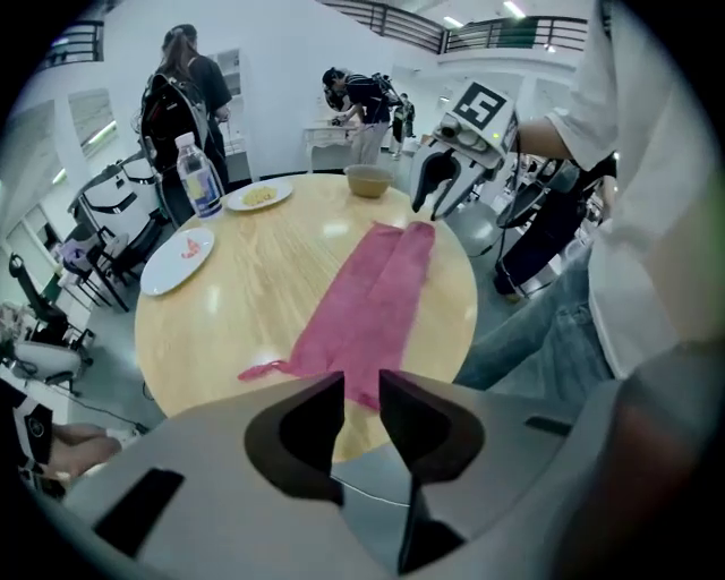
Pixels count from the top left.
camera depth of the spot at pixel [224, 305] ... 18.1 centimetres.
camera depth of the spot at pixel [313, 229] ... 27.8 centimetres.
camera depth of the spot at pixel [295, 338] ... 17.1 centimetres.
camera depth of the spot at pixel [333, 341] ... 17.4 centimetres.
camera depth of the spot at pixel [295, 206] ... 31.9 centimetres.
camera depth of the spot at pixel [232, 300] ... 18.6 centimetres.
